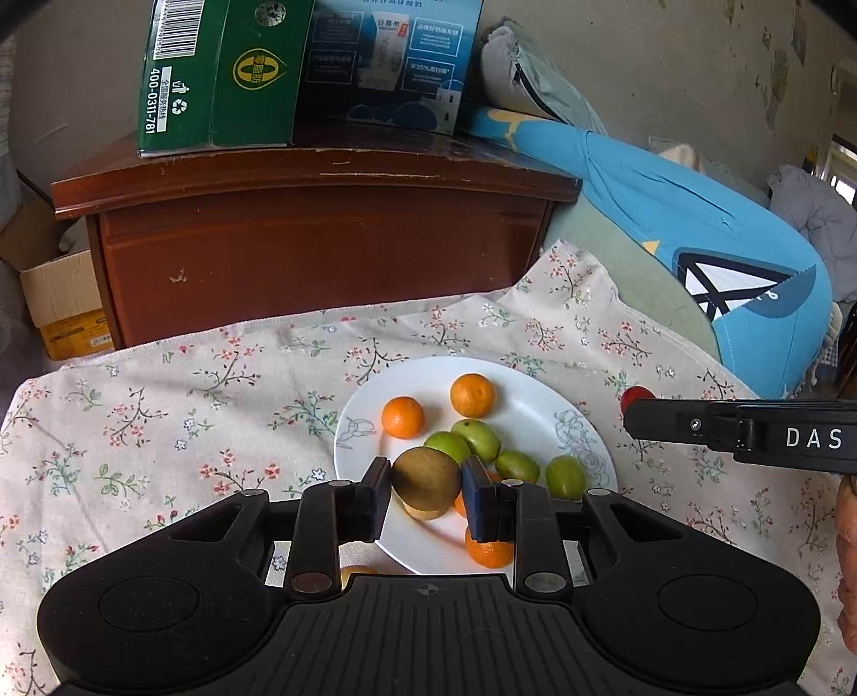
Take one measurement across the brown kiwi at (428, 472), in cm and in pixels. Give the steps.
Real size ≈ 2.4 cm
Edges: (409, 505), (441, 452)
Apparent size = √((441 − 409)² + (505 − 452)²) = 62 px
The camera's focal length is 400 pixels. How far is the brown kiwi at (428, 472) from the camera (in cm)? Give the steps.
Depth = focal length × real size / apparent size = 400 × 2.4 / 62 = 15.5 cm
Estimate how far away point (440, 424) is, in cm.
29.1
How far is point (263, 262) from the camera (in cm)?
29.6
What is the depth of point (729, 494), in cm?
28.5
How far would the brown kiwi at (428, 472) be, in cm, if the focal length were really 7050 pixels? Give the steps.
Depth = focal length × real size / apparent size = 7050 × 2.4 / 62 = 272.9 cm
